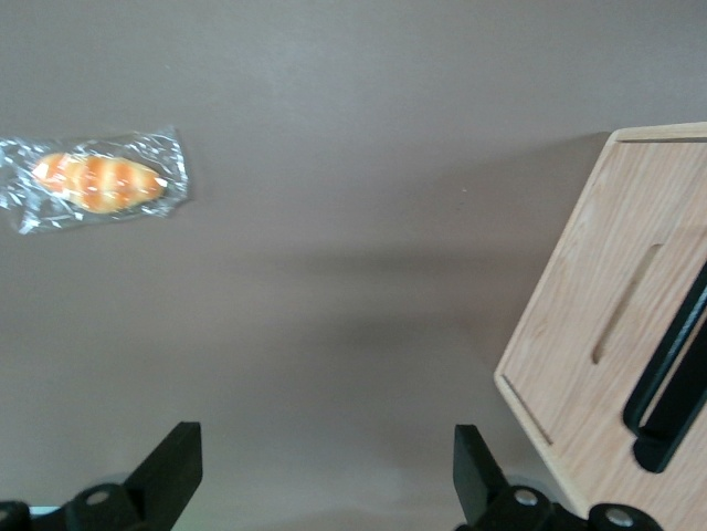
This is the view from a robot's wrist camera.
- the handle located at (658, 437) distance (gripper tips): 26.4 centimetres
